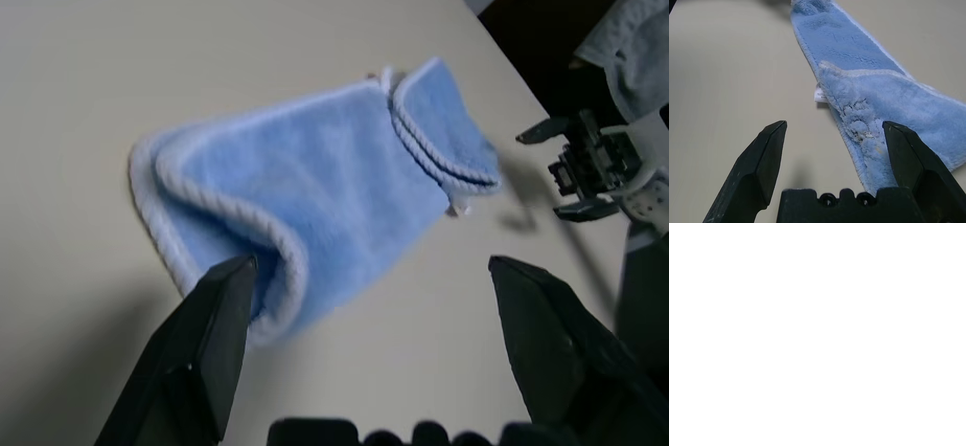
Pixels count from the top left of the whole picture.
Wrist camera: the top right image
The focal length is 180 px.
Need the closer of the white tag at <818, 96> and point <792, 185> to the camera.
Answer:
point <792, 185>
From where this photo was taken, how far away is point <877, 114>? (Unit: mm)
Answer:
roughly 167 mm
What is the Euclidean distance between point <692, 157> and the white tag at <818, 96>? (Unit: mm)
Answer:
roughly 133 mm
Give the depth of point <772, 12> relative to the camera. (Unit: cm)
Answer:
roughly 33.0 cm
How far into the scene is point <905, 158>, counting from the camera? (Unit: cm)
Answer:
roughly 9.0 cm
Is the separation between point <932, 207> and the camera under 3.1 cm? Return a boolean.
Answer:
false
